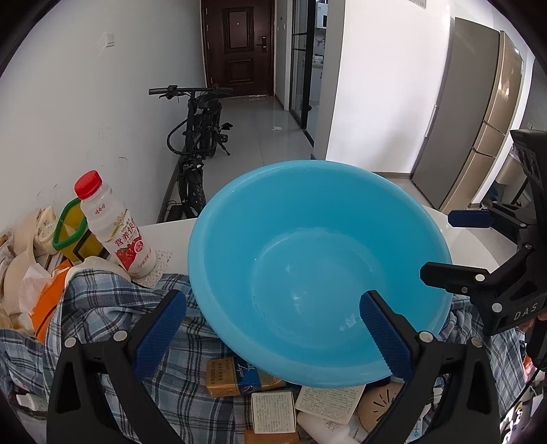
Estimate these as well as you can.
Question: What's nearer the camera in this picture, the big light-blue round plastic basin at pixel (317, 269) or the white printed paper box at pixel (273, 412)?
Answer: the white printed paper box

Question: What's the camera depth reading for point (285, 110)?
Answer: 279.9 cm

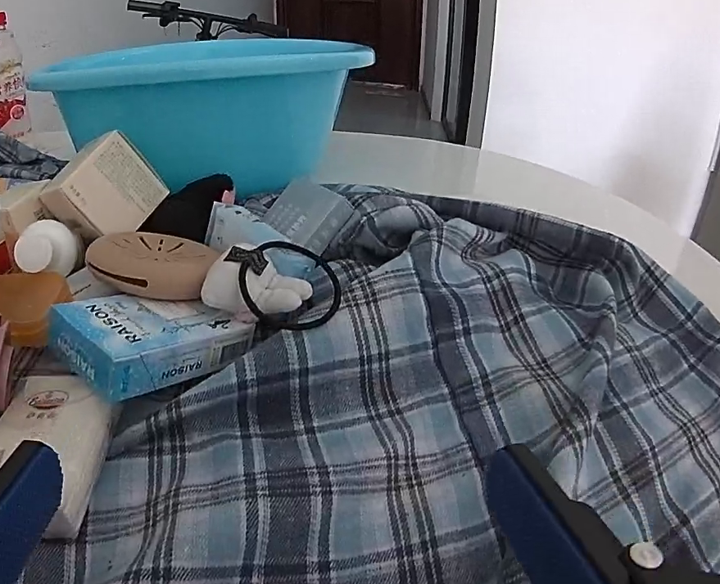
Question: What's nearer the camera in this picture, the tabletop at pixel (519, 186) or the blue basin at pixel (208, 112)?
Answer: the blue basin

Question: What's the camera depth reading for point (319, 332)?
Answer: 23.7 cm

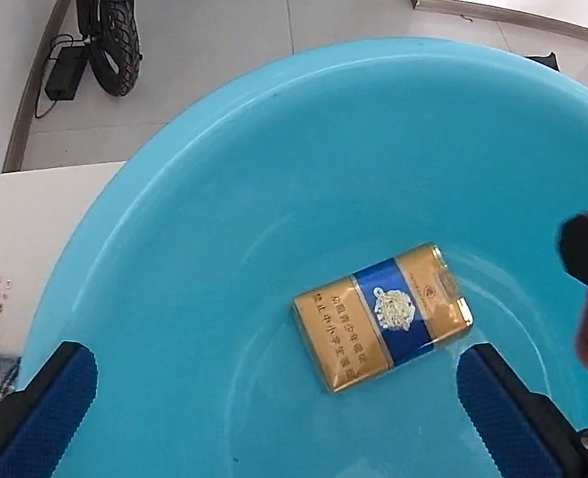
Question: What's nearer the camera in this picture, point (1, 360) or the blue basin at pixel (150, 238)?
Answer: the blue basin at pixel (150, 238)

Question: What's the camera depth reading for the cigarette pack at pixel (384, 318)?
Answer: 21.5 cm

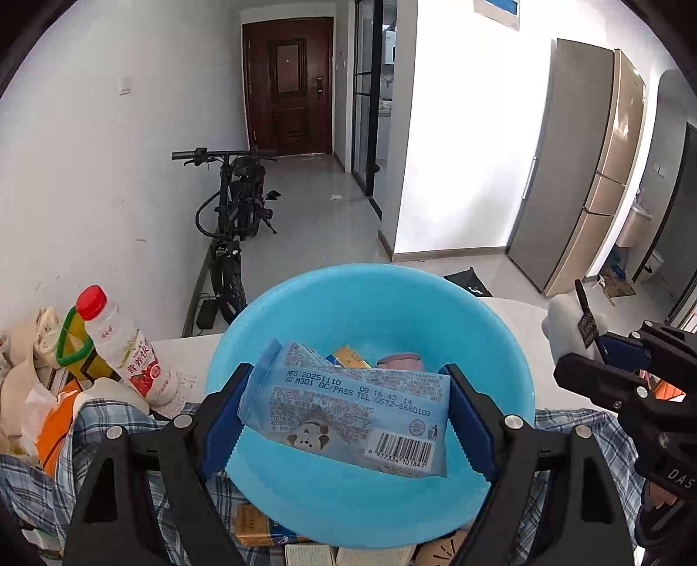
Question: What's nearer the camera in this picture, the blue basin at pixel (305, 492) or the brown door at pixel (287, 87)?
Answer: the blue basin

Question: What's the camera depth reading for the small yellow-and-blue box at pixel (348, 353)?
Answer: 34.9 cm

